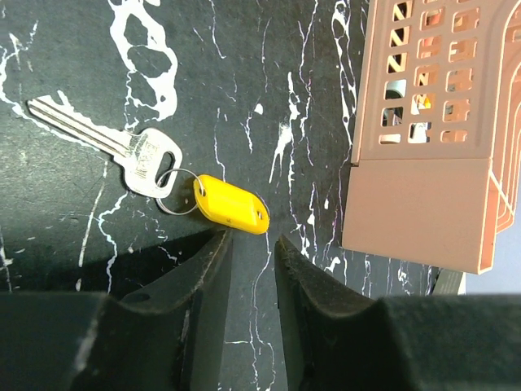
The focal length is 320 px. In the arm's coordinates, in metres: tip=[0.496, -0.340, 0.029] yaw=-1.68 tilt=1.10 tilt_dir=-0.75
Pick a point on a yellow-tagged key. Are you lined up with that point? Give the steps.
Yellow-tagged key: pixel (225, 204)
Where the gripper would land if lowered straight down: (247, 237)
Error right in the picture ≈ -0.015 m
Error up in the picture ≈ 0.016 m
Picture right, in the arm's axes = (cos(yaw), sin(yaw)) = (cos(-1.68), sin(-1.68)) = (-0.109, -0.994)
Picture up, in the arm's axes = (-sin(yaw), cos(yaw)) = (0.994, -0.109)
Move = error right × picture right + error up × picture up = -0.015 × (-0.109, -0.994) + 0.016 × (0.994, -0.109) = (0.018, 0.013) m
Target = tip + move = (0.496, -0.340) + (0.018, 0.013) = (0.514, -0.327) m
Length of the move = √(0.018² + 0.013²) = 0.022 m
Lined up (within 0.02 m)? 0.022 ≥ 0.02, so no
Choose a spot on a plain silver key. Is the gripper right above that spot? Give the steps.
Plain silver key: pixel (138, 152)
Where the gripper would land if lowered straight down: (247, 237)
Error right in the picture ≈ -0.049 m
Error up in the picture ≈ 0.037 m
Picture right, in the arm's axes = (cos(yaw), sin(yaw)) = (cos(-1.68), sin(-1.68)) = (-0.109, -0.994)
Picture up, in the arm's axes = (-sin(yaw), cos(yaw)) = (0.994, -0.109)
Move = error right × picture right + error up × picture up = -0.049 × (-0.109, -0.994) + 0.037 × (0.994, -0.109) = (0.042, 0.045) m
Target = tip + move = (0.496, -0.340) + (0.042, 0.045) = (0.538, -0.295) m
Length of the move = √(0.042² + 0.045²) = 0.062 m
Lined up (within 0.02 m)? 0.062 ≥ 0.02, so no
